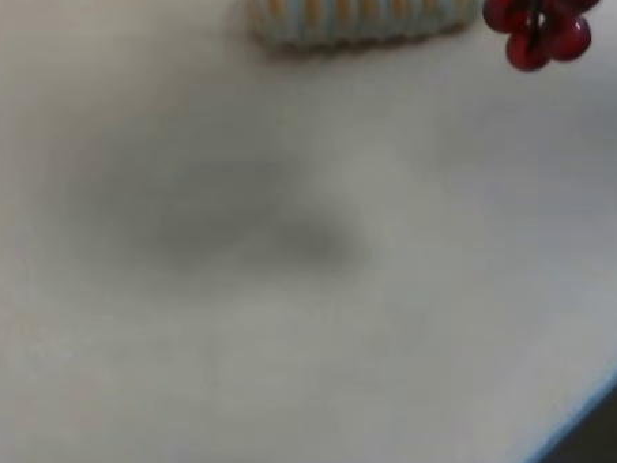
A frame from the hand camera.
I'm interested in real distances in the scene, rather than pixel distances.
Question: Can you measure the point at 72,312 to the point at 432,188? Answer in a sentence.
Answer: distance from the point at 72,312 to the point at 432,188 is roughly 192 millimetres

Question: Depth to the point at 552,51, please. Answer in a sentence.
Answer: The distance from the camera to the point at 552,51 is 316 millimetres.

Question: Distance of the point at 376,337 from the lens? Answer in a sentence.
Answer: As far as I can tell, the point at 376,337 is 391 millimetres from the camera.

